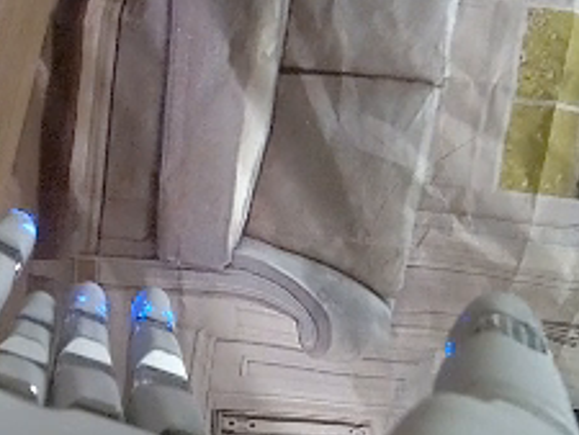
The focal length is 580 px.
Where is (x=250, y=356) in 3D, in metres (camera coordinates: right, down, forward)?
(-0.036, 0.112, 0.498)

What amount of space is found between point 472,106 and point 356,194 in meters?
0.119

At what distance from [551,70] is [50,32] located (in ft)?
1.473

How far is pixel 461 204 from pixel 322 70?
16.9 centimetres

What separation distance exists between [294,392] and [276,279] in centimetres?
9.8

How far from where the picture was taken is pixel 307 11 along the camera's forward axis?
562mm

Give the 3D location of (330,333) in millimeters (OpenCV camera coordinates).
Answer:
(35, 105, 573)

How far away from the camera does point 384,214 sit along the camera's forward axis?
576 mm

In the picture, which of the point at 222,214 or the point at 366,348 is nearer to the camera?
the point at 222,214

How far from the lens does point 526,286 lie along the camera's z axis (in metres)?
0.591

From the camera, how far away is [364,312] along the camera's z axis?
582 mm

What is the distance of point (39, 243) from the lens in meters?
0.482

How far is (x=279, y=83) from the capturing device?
56.8 cm

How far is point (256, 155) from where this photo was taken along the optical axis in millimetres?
563

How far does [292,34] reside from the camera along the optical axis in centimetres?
56.4

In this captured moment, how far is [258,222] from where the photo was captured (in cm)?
56.0

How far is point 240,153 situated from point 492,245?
0.790 ft

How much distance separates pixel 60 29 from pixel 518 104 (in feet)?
1.364

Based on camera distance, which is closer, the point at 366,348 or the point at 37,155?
the point at 37,155

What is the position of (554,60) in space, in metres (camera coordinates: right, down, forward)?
(0.218, -0.122, 0.586)
